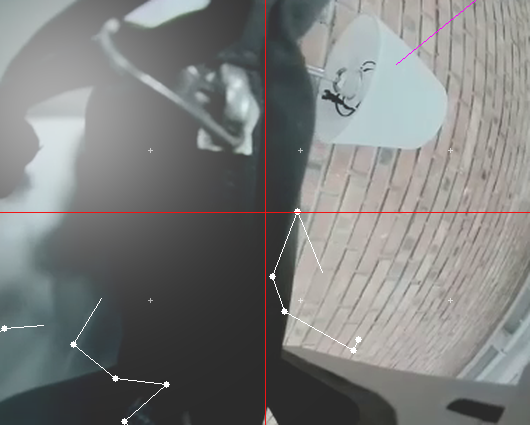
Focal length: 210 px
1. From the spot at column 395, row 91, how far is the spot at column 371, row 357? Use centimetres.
roughly 88.5 centimeters
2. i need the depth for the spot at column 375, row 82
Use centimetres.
23.2 centimeters.
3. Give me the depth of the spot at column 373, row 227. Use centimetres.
Looks like 52.9 centimeters.
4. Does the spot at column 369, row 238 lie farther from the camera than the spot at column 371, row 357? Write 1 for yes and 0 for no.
0
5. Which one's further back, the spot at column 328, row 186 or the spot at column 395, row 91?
That would be the spot at column 328, row 186.
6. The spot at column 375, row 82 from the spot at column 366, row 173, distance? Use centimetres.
About 28.4 centimeters, straight-line.
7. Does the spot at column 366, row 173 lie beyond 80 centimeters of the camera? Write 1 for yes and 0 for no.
0
